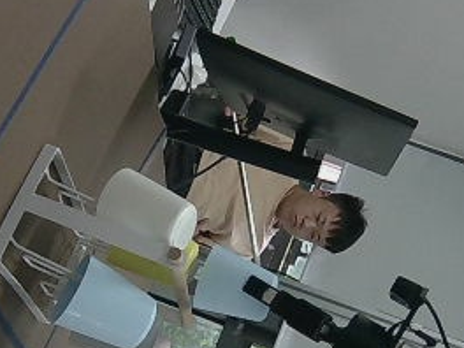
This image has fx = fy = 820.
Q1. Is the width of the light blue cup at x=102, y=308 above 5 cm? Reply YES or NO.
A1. YES

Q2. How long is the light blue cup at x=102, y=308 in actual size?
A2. roughly 9.3 cm

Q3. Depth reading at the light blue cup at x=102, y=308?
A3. roughly 77.2 cm

